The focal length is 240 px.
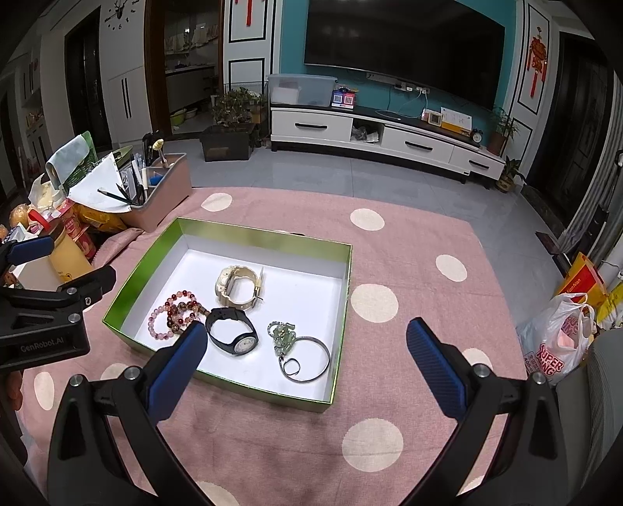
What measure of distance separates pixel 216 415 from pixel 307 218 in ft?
1.243

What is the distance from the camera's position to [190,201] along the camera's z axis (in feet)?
1.651

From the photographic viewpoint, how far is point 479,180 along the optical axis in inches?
70.98

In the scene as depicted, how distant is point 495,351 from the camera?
27.4cm

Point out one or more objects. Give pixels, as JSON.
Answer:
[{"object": "box", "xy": [343, 265]}]

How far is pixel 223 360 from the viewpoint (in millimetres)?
263

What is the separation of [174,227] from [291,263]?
19.6 centimetres

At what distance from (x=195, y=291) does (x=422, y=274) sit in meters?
0.376

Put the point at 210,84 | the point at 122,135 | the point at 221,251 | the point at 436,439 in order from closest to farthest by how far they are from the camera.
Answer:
the point at 436,439, the point at 221,251, the point at 122,135, the point at 210,84

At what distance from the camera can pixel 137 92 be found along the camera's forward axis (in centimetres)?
161.2

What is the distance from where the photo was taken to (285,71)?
1.554m

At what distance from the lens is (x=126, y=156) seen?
0.434 m

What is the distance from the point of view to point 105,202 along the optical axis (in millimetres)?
327

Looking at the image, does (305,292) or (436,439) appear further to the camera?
(305,292)

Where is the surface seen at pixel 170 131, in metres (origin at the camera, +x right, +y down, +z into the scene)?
(-1.641, -1.446, 2.256)

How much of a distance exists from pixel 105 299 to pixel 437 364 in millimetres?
456

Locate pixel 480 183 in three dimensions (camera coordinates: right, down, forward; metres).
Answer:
(1.679, -0.675, 1.824)

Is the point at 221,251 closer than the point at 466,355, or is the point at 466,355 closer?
the point at 466,355
